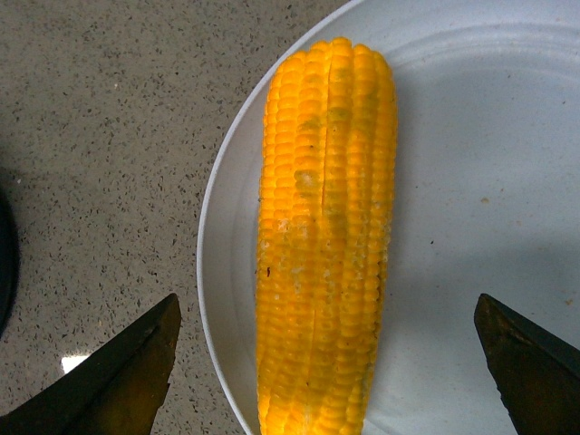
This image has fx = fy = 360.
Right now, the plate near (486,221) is 3 inches from the gripper tips.
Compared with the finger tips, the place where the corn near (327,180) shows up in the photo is higher.
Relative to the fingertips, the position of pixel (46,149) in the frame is higher.
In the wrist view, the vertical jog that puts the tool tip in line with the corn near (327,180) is 1 inch up.
